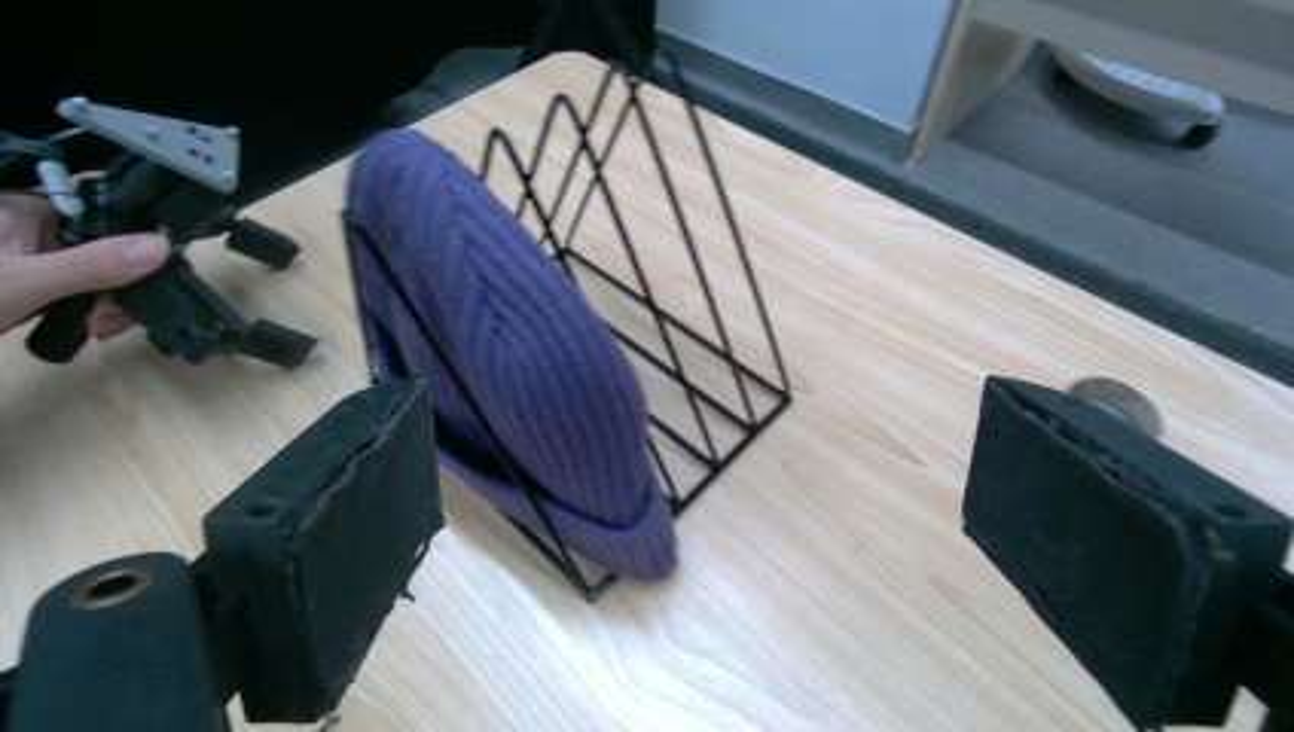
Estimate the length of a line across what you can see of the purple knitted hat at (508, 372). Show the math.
Real size ≈ 20.9 cm
Opposite edges: (354, 169), (662, 575)
Apparent size = sqrt((662 - 354)^2 + (575 - 169)^2) = 510 px
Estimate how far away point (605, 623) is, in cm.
30.6
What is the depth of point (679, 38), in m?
1.731
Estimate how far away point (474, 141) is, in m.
0.548
